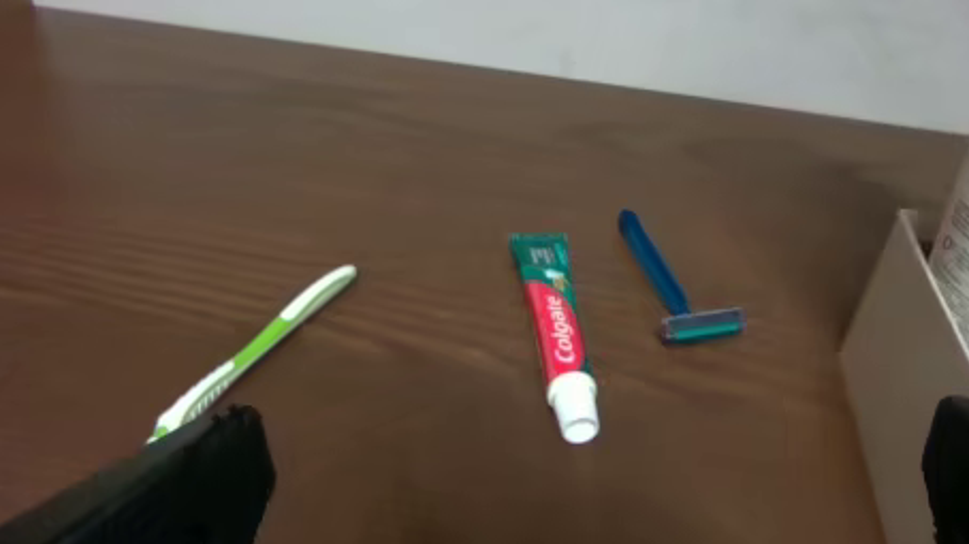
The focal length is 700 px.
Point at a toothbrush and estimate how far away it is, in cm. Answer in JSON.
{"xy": [336, 278], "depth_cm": 35.5}
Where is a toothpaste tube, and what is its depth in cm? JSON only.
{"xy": [541, 250], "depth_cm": 38.9}
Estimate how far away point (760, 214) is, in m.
0.467
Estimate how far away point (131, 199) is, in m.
0.409
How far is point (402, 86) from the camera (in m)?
0.575
